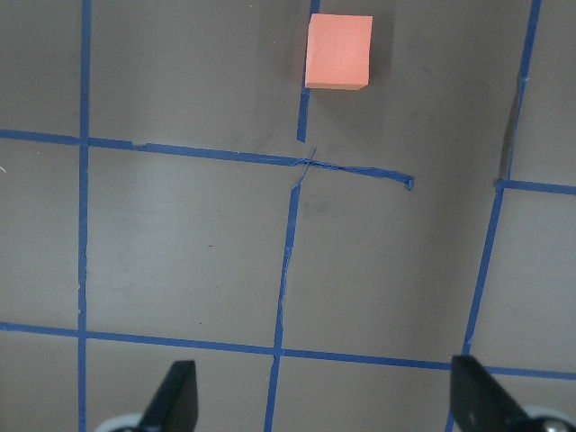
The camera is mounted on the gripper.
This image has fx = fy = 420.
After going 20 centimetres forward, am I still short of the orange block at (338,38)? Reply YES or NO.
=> YES
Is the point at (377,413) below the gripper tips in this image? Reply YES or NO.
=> YES
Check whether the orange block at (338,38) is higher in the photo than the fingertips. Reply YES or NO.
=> YES
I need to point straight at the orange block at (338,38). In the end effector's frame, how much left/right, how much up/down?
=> Right by 3.3 centimetres / up by 20.3 centimetres
